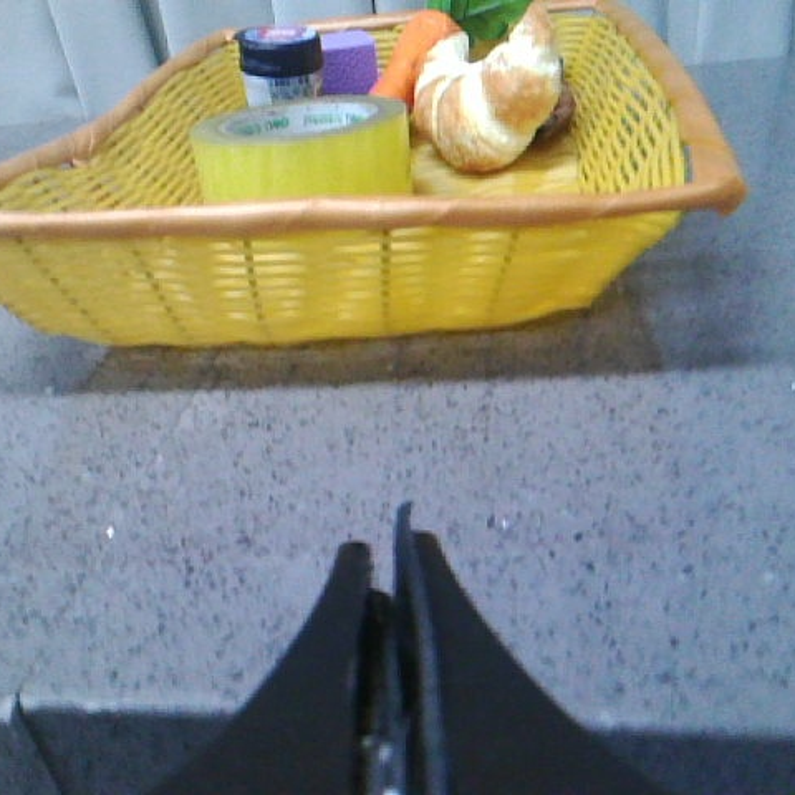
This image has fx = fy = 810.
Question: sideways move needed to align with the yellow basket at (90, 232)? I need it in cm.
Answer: left 9.6

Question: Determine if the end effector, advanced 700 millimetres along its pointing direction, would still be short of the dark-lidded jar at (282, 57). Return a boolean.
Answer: False

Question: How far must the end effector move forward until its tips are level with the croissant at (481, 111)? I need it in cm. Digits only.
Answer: 37.3

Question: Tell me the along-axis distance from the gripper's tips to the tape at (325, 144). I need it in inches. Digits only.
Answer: 11.5

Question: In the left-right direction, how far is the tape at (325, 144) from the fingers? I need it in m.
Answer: left 0.028

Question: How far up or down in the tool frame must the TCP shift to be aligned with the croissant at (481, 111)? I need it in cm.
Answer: up 5.0

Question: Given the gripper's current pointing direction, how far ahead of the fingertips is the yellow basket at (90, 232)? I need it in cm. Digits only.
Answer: 16.6

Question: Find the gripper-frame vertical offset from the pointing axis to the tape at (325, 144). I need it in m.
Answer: up 0.040

